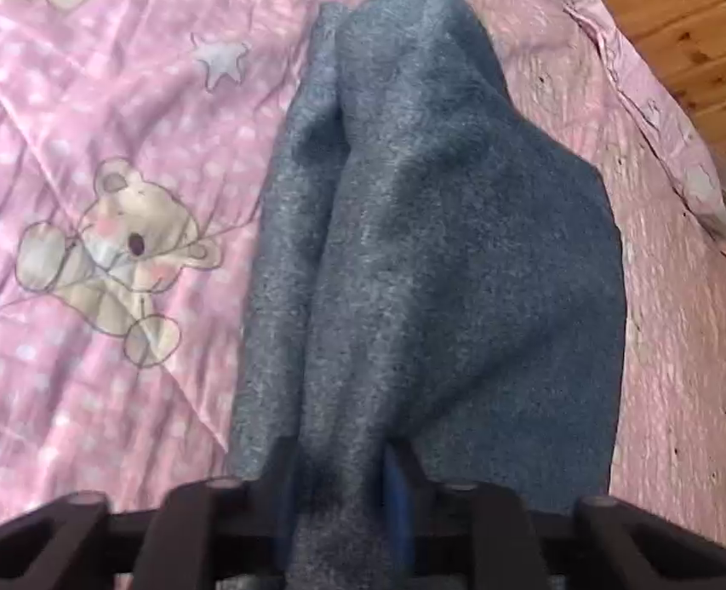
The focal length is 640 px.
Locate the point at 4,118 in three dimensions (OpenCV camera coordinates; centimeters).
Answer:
(-10.0, -5.0, 15.2)

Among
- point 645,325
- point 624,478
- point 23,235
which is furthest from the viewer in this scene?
point 645,325

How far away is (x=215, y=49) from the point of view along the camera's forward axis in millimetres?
220

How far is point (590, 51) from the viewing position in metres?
0.629

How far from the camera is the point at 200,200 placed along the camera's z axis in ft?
0.653

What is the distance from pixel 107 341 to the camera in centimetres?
16.2

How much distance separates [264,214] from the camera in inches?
7.73

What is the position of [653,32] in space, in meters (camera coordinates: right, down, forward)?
(0.350, -0.316, 0.658)

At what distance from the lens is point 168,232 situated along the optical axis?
0.187 metres

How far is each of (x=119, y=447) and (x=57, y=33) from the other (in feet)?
0.419

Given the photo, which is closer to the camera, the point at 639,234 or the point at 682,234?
the point at 639,234

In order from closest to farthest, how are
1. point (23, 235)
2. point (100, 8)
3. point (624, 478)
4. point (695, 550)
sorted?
point (695, 550)
point (23, 235)
point (100, 8)
point (624, 478)

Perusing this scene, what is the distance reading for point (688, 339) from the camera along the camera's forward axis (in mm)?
644

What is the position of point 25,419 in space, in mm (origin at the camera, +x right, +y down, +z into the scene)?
(-83, 31, 139)

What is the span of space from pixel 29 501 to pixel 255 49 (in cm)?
18.5

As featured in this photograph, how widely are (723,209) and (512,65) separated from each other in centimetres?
58.8

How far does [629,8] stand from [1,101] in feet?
2.249

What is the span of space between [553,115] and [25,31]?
0.408 meters

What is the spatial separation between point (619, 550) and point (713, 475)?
67.9 centimetres

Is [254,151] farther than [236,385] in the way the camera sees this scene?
Yes

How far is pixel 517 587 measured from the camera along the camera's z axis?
7.0 centimetres

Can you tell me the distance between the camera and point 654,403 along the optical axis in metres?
0.496

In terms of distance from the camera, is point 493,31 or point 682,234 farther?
point 682,234
